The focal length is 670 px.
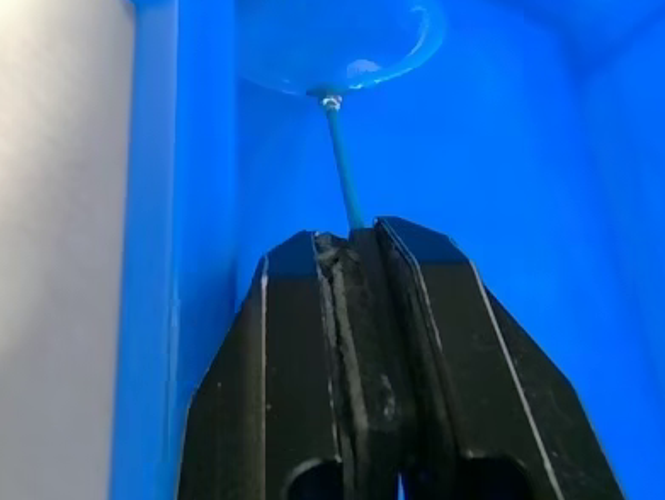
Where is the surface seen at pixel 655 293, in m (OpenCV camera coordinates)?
(0.119, 0.016, 0.253)

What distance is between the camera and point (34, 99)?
18.2 cm

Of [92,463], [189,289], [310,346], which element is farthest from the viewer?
[92,463]

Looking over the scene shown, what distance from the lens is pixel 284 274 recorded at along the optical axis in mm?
75

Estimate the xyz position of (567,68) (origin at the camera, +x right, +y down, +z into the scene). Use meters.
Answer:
(0.100, -0.077, 0.286)

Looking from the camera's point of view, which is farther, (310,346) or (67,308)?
(67,308)

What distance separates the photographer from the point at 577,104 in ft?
0.922

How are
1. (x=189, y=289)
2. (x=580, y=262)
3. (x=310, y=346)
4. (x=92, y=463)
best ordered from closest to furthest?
(x=310, y=346) → (x=189, y=289) → (x=92, y=463) → (x=580, y=262)

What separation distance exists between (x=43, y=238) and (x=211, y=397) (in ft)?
0.411

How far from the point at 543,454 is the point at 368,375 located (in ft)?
0.056

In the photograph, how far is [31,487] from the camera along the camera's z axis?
14.9cm

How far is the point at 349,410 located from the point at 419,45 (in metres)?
0.185

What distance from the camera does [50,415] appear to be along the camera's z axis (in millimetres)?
156

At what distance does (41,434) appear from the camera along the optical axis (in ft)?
0.503

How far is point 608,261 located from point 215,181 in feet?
0.635

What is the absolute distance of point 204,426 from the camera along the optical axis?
6.0cm

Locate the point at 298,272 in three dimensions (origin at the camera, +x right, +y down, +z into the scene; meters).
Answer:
(-0.004, 0.002, 0.075)

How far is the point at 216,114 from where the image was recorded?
0.112 m

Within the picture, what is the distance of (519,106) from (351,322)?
0.212 m

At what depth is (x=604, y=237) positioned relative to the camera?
0.851 feet

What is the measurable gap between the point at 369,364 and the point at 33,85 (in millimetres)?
156

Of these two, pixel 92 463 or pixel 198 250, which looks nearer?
pixel 198 250

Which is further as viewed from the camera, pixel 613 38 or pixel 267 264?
pixel 613 38
